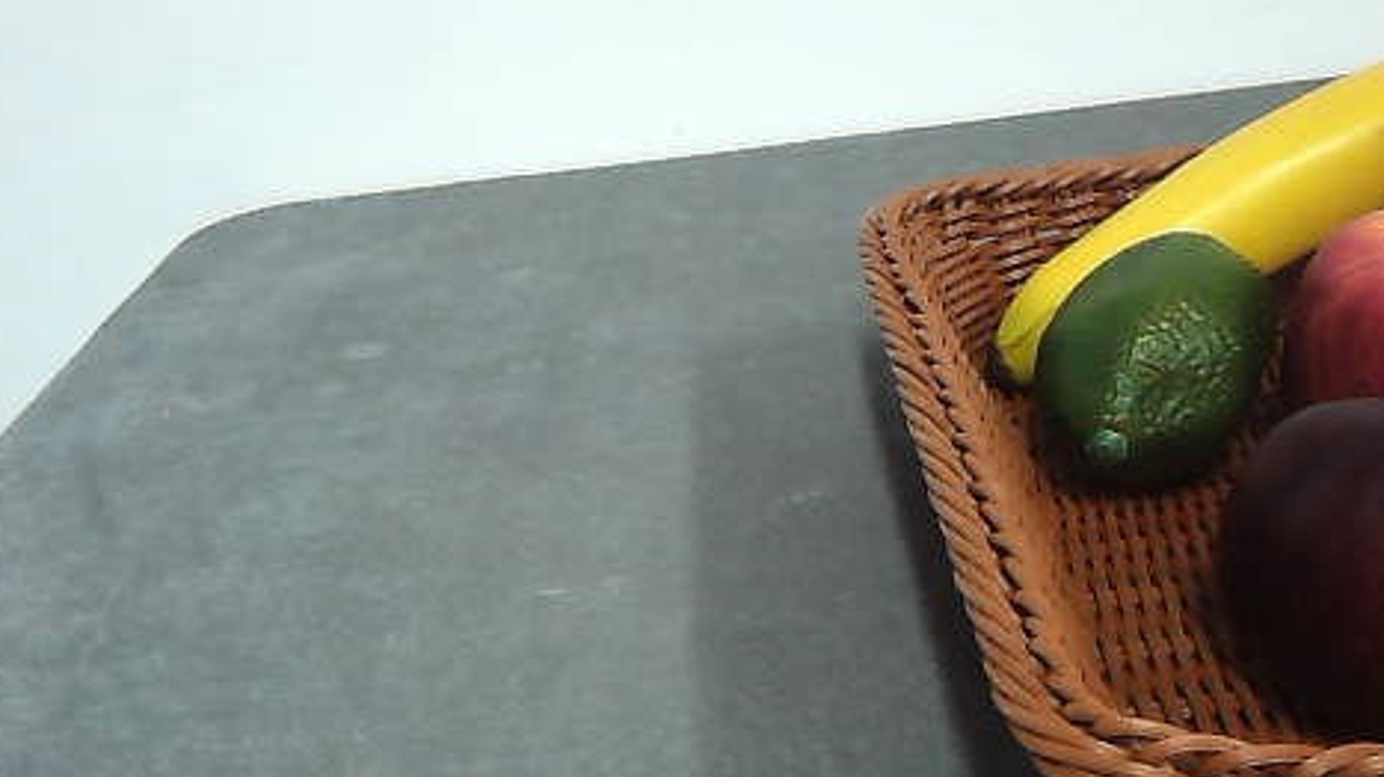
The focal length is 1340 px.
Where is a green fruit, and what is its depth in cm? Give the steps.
Location: (1154, 354)
Edges: (1083, 469), (1226, 247)
Apparent size = √((1226 − 1083)² + (469 − 247)²) = 264 px
Physical size ≈ 7.1 cm
Distance from the camera = focal length × physical size / apparent size = 1340 × 7.1 / 264 = 36.0 cm
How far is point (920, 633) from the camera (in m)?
0.340
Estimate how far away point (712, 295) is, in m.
0.547
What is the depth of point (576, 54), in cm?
68.1
